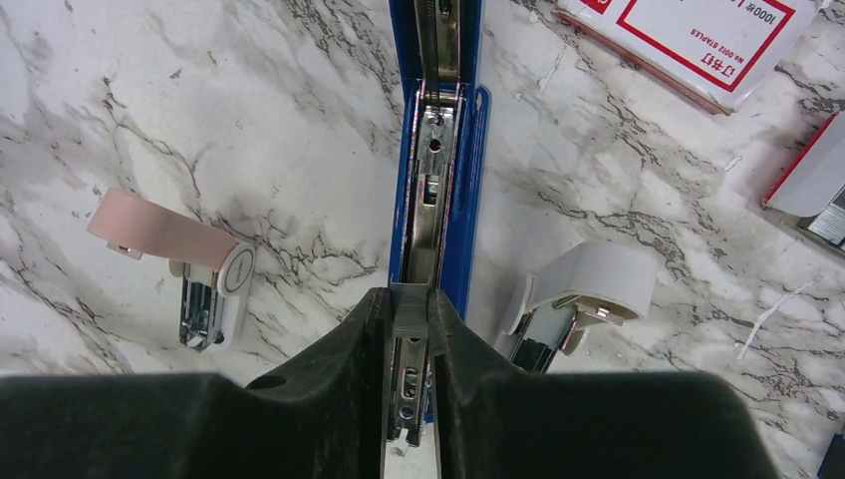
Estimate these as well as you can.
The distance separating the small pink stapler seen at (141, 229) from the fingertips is 8.6 cm.
